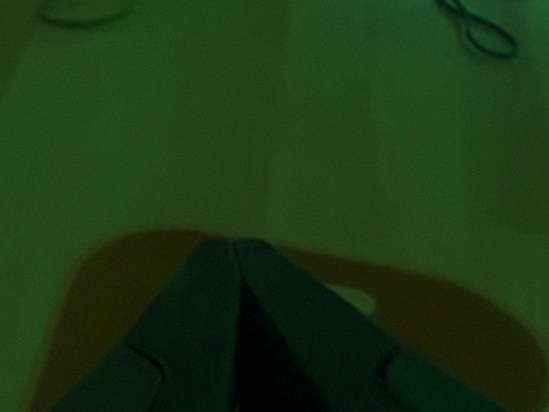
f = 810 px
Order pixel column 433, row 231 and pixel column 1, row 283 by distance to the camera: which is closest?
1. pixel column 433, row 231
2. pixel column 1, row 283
2.
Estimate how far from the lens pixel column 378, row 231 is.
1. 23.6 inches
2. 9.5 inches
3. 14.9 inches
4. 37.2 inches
3.
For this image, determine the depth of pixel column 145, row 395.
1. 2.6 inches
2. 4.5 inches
1.
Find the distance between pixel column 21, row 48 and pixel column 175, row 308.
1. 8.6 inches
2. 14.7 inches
2.
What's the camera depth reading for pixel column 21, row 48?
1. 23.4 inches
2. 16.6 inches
2.
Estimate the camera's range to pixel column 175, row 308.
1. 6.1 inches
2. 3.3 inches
2.
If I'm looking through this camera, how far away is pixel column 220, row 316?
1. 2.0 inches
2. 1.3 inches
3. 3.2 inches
3.
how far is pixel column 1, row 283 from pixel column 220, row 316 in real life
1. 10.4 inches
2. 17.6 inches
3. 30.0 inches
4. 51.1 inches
1.
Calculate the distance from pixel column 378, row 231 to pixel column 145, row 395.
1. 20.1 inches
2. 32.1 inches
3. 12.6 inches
3.
